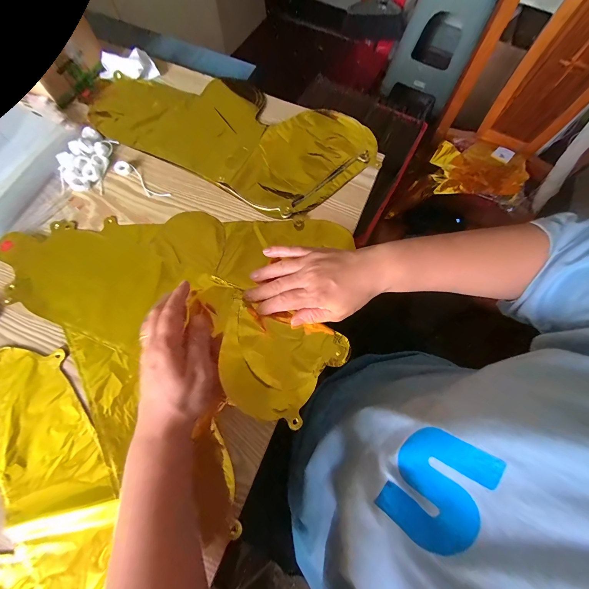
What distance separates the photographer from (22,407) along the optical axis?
0.960 feet

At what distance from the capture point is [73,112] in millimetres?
426

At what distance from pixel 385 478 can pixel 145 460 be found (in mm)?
195

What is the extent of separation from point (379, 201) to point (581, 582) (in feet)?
2.57

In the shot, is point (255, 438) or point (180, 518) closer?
point (180, 518)

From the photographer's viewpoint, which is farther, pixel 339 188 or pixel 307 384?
pixel 339 188

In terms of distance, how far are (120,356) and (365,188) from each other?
387 mm

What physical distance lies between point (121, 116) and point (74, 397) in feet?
1.36

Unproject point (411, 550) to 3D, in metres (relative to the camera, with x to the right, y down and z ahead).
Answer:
(0.073, 0.159, 0.166)

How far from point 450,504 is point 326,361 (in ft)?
0.52

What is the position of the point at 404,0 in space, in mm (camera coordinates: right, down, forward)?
(554, -1476, 1348)

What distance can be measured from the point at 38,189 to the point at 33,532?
0.42m

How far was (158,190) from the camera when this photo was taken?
386mm

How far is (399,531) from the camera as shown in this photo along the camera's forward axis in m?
0.18

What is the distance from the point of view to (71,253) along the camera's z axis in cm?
34.8

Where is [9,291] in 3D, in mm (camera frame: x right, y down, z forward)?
(-352, -4, 331)

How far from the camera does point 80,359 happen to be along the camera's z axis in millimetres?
310

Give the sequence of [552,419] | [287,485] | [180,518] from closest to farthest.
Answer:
1. [552,419]
2. [180,518]
3. [287,485]

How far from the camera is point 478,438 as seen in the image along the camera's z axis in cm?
17.9

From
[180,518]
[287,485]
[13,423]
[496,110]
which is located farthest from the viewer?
[496,110]

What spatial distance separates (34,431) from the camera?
0.29m

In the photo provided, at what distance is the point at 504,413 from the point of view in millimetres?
182

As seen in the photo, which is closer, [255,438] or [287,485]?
[255,438]
